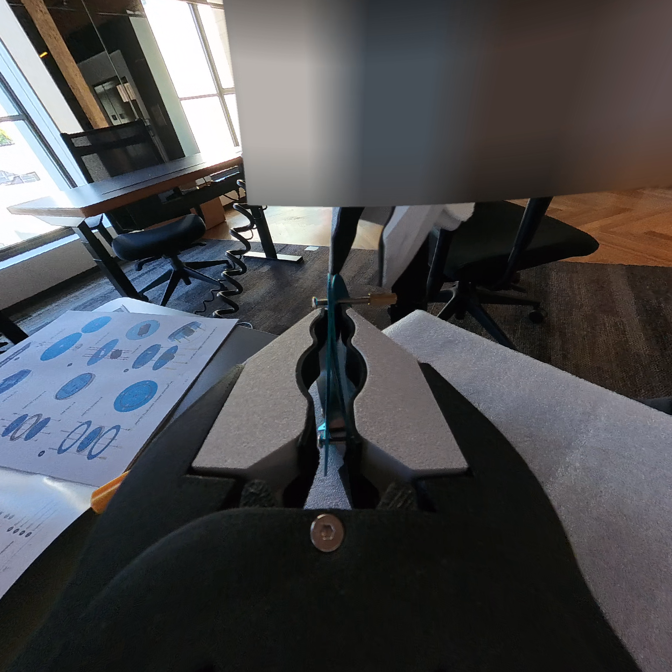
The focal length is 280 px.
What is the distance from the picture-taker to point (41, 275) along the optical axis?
232.4 centimetres

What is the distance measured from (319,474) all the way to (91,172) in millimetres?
2321

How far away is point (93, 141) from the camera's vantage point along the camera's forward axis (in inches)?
64.13

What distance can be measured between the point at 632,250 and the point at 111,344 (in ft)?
7.636

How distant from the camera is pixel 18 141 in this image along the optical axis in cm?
229.6

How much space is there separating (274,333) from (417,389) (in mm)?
1473

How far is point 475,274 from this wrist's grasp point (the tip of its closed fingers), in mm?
870

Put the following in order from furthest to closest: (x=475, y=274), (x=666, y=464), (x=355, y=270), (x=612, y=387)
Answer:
1. (x=355, y=270)
2. (x=612, y=387)
3. (x=475, y=274)
4. (x=666, y=464)

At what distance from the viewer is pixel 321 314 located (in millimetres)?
126

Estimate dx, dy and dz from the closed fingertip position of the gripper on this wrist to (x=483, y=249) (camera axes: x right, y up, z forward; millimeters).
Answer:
(469, 259, 740)

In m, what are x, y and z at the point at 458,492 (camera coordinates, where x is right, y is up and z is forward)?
(0.026, -0.033, 0.060)

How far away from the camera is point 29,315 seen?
7.117 feet

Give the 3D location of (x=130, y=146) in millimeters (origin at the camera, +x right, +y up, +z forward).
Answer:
(-1249, 1149, 1710)

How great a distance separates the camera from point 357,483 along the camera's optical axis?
0.173 m

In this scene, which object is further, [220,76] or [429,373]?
[220,76]

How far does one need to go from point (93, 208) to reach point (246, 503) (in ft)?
4.179

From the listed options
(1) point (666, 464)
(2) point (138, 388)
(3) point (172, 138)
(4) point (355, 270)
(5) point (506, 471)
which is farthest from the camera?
(3) point (172, 138)

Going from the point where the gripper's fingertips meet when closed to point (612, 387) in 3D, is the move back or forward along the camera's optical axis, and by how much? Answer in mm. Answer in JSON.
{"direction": "forward", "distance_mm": 815}

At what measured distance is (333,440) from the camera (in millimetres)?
145

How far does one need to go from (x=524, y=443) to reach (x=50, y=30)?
336.8cm

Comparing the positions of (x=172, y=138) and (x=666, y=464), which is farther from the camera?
(x=172, y=138)

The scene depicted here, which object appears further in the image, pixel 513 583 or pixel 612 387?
pixel 612 387

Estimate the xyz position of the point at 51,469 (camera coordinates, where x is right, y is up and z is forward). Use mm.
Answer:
(-230, -109, 228)

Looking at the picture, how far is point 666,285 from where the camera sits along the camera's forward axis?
4.297 feet

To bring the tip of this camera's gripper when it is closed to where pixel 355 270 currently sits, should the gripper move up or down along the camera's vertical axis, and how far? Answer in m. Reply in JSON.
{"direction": "up", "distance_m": 0.425}

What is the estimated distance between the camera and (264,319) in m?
1.629

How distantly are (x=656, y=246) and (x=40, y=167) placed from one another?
4516 millimetres
